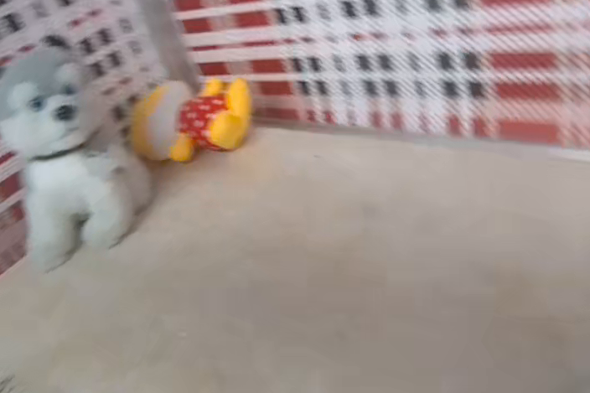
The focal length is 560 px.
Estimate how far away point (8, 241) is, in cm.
76.9
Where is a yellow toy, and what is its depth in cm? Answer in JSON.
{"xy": [182, 122], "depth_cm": 77.7}
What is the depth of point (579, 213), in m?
0.482
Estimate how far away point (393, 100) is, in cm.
71.7
